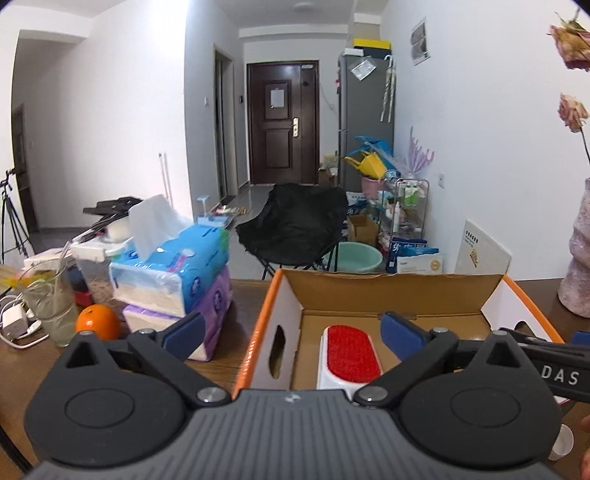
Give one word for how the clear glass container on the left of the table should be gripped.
Gently
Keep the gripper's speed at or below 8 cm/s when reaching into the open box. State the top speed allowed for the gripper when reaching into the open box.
8 cm/s
How much distance separates the camera from the red-faced white lint brush @ (x=349, y=355) (centimetres)? Tell me briefly.
Close to 23 cm.
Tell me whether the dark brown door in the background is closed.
Yes, the dark brown door is closed.
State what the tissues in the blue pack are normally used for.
Wiping hands, faces or spills
